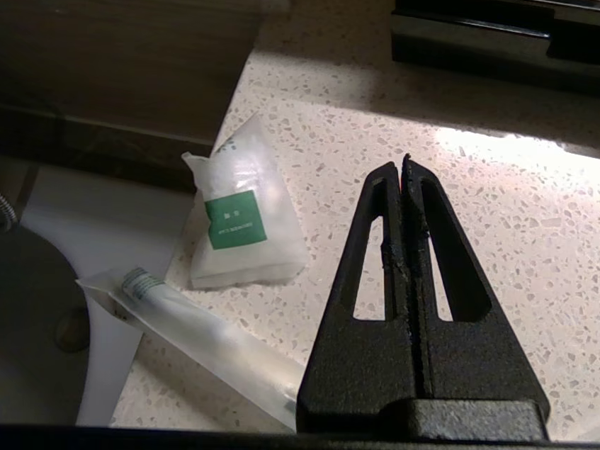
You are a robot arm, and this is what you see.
Looking through the camera, the green label at (234, 213) is about 9.4 inches away.
The width of the green label at (234, 213) is 1.1 inches.
